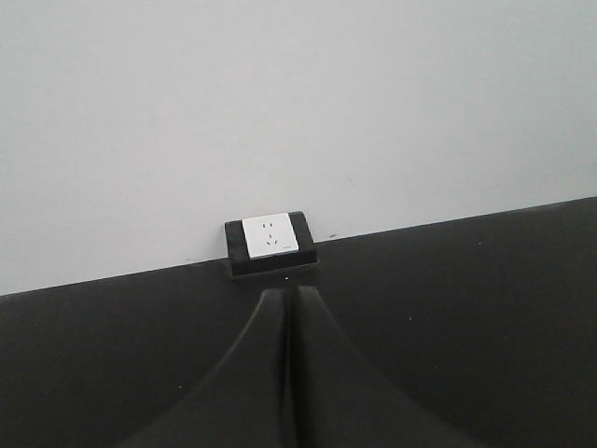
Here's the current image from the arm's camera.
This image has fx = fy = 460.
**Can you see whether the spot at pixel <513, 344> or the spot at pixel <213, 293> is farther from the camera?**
The spot at pixel <213, 293>.

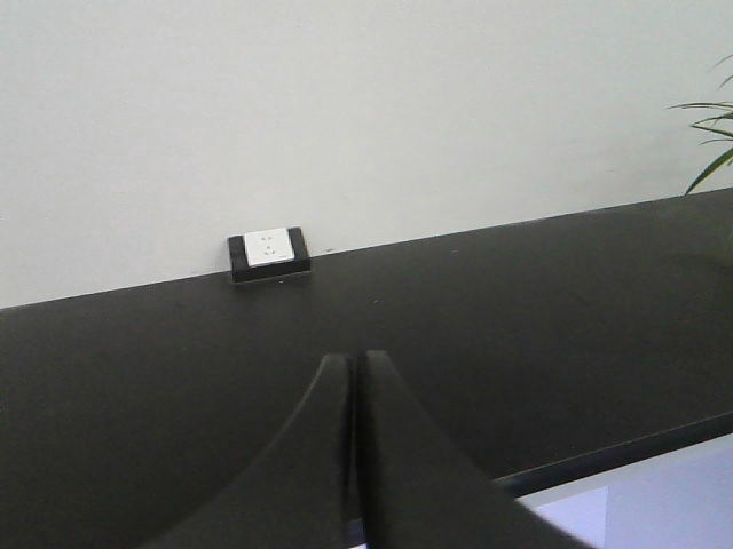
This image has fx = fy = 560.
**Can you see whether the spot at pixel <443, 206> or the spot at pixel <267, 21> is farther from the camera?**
The spot at pixel <443, 206>.

